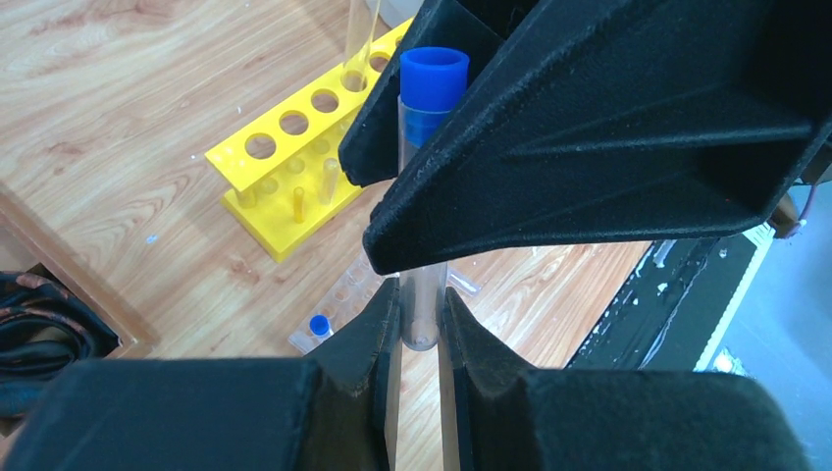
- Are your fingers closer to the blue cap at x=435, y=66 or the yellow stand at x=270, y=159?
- The blue cap
